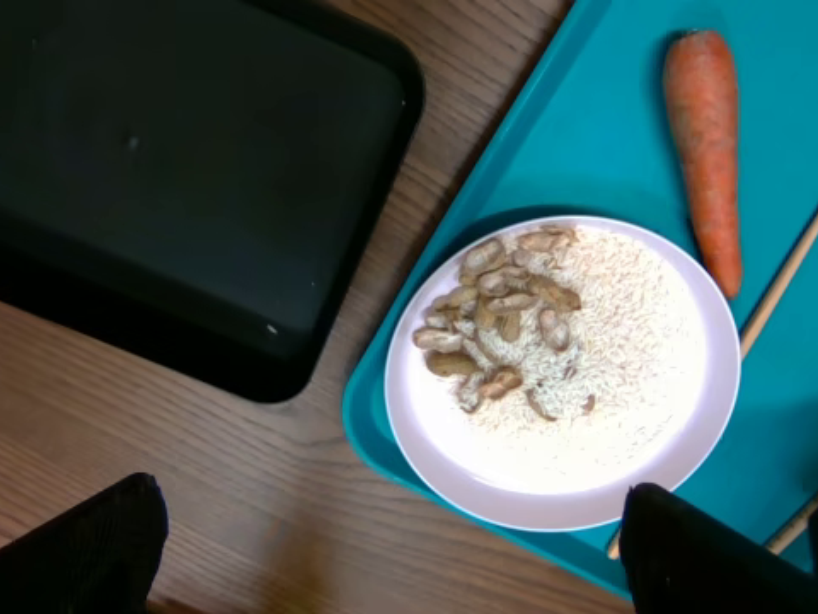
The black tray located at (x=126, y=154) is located 0.261 meters from the end effector's fingertips.
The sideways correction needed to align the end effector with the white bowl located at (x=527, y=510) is 0.078 meters to the right.
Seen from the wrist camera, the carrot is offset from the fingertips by 0.131 meters to the right.
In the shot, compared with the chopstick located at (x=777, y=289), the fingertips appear lower.
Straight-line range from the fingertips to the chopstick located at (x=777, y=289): 0.280 meters.
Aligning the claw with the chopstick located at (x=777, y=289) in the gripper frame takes 0.200 meters to the right and 0.045 meters down.
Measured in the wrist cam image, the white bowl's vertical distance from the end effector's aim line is 0.179 meters down.
